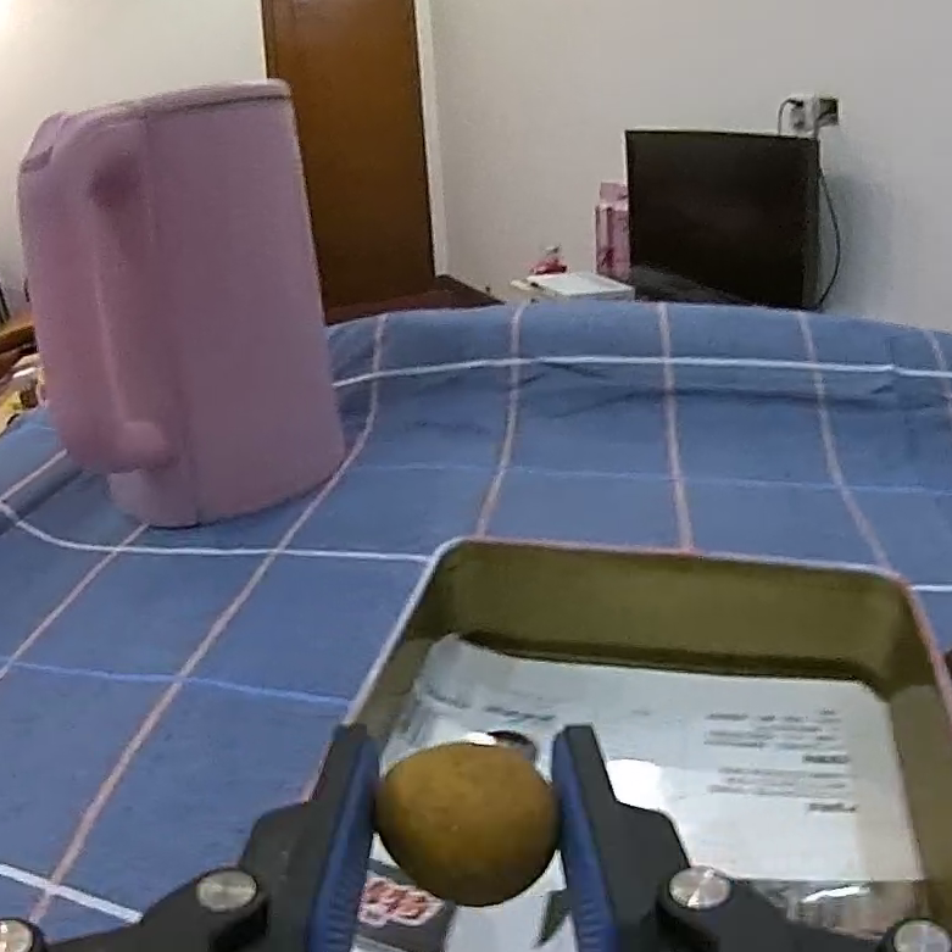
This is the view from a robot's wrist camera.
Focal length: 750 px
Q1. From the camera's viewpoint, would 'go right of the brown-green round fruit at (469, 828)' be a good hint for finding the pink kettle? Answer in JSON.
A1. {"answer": "no"}

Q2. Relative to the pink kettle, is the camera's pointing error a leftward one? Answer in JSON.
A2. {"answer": "no"}

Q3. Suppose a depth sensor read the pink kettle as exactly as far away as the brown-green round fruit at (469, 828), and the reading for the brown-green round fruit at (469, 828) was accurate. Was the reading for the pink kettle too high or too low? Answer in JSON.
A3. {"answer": "too low"}

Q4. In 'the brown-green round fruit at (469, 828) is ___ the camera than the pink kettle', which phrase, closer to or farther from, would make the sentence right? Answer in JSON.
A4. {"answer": "closer to"}

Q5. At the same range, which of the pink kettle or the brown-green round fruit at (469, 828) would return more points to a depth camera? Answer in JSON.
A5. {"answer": "the pink kettle"}

